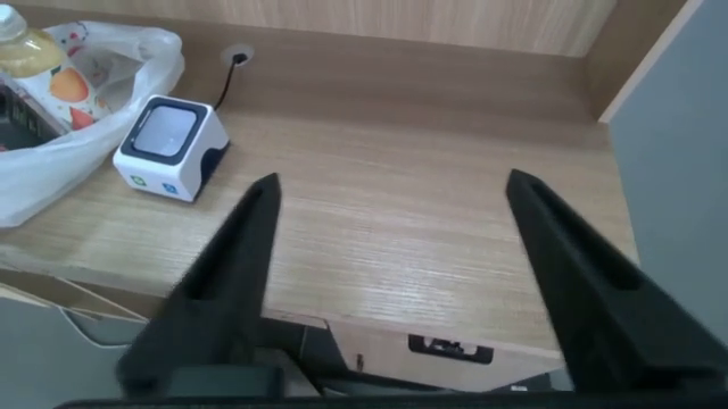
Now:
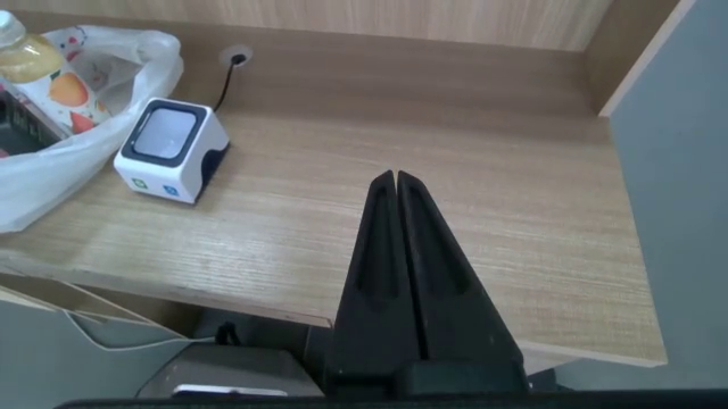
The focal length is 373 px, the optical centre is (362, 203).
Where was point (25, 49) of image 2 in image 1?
[26, 44]
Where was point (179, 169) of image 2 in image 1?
[178, 167]
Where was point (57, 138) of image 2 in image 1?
[56, 133]
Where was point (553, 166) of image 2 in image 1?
[552, 171]
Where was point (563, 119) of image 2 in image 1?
[563, 125]
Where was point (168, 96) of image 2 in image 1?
[169, 93]
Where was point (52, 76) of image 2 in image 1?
[53, 71]
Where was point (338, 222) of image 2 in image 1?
[337, 223]
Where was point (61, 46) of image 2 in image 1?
[63, 41]
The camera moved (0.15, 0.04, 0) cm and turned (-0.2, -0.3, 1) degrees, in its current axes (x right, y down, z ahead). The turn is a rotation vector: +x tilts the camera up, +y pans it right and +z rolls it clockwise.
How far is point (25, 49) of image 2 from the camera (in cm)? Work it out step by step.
In image 1: (26, 44)
Lens distortion: small
With the camera's turn undone = (26, 44) rotated by (0.2, 0.3, -1) degrees = (26, 49)
Parallax in x = 26 − 25 = 1 px, too small to triangulate
Depth by eye ≈ 41.4 cm
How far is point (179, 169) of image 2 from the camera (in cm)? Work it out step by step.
In image 1: (178, 167)
Lens distortion: small
With the camera's turn undone = (178, 167) rotated by (0.2, 0.3, -1) degrees = (180, 169)
Parallax in x = 180 − 179 = 1 px, too small to triangulate
Depth by eye ≈ 42.4 cm
